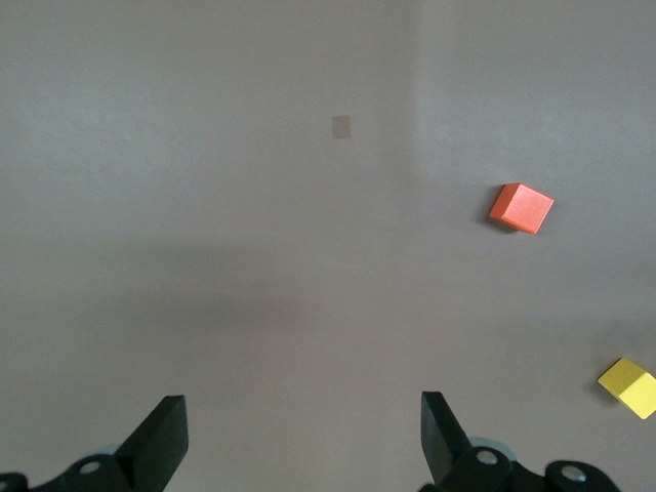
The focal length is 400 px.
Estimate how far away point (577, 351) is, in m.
0.564
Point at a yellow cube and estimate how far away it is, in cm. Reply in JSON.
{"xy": [627, 387], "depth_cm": 52.2}
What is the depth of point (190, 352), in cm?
59.2
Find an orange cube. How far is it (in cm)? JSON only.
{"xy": [520, 207], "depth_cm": 49.1}
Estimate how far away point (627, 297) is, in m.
0.548
